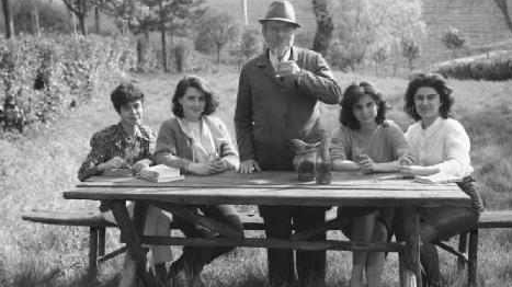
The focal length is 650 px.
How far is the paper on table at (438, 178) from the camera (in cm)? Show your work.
Edge pixels: (413, 178), (462, 178)
Real span: about 27.2 cm
Apparent span = 462 - 413 = 49 px
Distance = focal length * real span / apparent span = 650 * 27.2 / 49 = 360.8 cm
